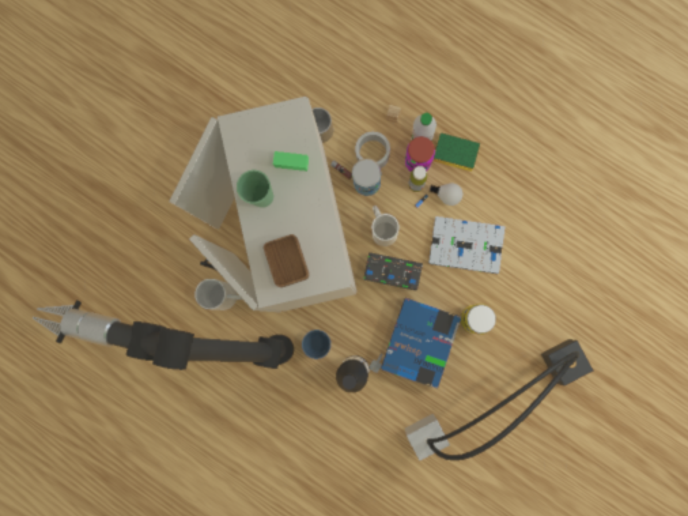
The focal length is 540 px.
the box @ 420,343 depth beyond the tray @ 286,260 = 0.2 m
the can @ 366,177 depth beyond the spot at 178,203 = 0.2 m
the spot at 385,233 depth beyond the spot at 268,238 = 0.3 m
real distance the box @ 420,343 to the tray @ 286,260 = 0.4 m
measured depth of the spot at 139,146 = 1.5 m
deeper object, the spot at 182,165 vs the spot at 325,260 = the spot at 182,165
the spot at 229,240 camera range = 1.5 m
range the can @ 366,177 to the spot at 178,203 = 0.5 m
